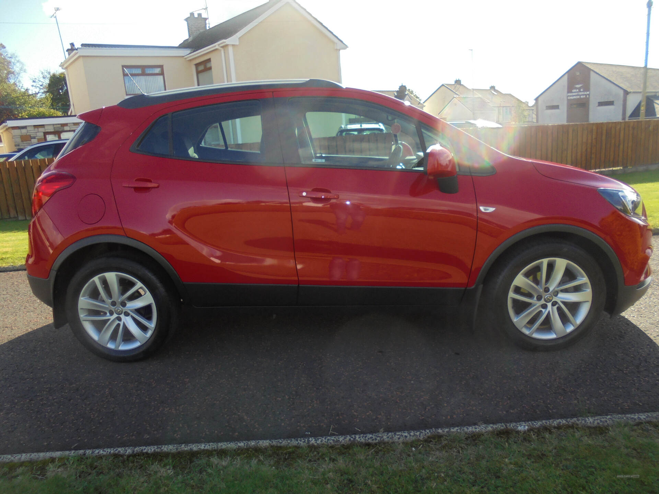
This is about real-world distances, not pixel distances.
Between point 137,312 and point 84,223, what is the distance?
0.71 meters

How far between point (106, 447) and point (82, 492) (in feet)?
1.22

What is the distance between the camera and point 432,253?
349cm

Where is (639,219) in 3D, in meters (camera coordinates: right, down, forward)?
(2.16, -0.19, 3.61)

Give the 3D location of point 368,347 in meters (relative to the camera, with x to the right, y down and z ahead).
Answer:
(0.29, 0.76, 3.91)

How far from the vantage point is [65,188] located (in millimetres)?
3576

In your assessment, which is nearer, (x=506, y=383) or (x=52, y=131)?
(x=506, y=383)

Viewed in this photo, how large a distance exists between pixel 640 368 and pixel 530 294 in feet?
2.66

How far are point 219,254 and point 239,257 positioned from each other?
14 centimetres

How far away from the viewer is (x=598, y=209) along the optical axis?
138 inches

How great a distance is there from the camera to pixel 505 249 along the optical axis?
347 cm

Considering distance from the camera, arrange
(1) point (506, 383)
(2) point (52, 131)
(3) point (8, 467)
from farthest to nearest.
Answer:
(2) point (52, 131) → (1) point (506, 383) → (3) point (8, 467)

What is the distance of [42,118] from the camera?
24594 mm

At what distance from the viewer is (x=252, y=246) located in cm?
352

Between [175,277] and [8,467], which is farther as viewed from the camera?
[175,277]

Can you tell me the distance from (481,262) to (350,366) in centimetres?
115

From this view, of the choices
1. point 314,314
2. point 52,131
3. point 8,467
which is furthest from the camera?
point 52,131

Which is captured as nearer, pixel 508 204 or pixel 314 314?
pixel 508 204

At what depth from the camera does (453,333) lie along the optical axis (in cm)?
411

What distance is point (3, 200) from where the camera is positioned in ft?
40.1

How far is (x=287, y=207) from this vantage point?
3432 millimetres

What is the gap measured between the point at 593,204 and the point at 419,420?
6.20 feet

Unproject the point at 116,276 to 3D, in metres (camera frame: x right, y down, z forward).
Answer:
(-1.49, 0.20, 3.62)
